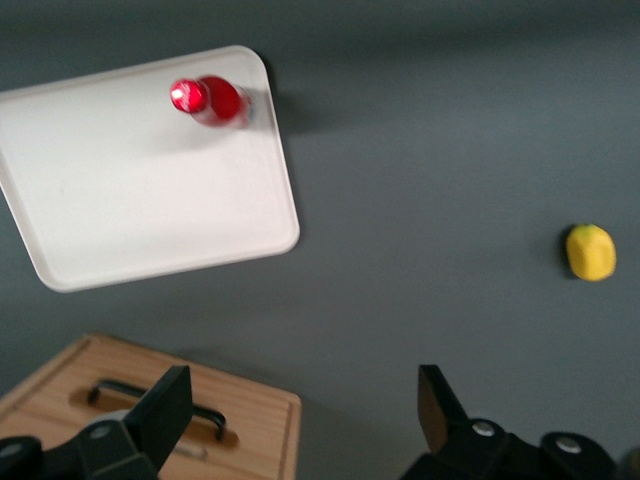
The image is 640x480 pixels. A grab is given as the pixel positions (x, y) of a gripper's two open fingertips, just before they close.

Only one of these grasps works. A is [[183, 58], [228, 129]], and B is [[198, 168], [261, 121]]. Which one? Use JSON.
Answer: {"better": "A", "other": "misses"}

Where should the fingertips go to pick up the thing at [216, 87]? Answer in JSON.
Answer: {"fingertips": [[199, 133], [211, 72]]}

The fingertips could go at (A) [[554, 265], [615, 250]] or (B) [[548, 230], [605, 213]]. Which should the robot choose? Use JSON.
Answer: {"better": "A", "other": "slips"}

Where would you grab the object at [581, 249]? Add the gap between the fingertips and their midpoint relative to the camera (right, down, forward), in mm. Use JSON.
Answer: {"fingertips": [[552, 260], [616, 238]], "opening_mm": 89, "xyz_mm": [360, 12, 530]}

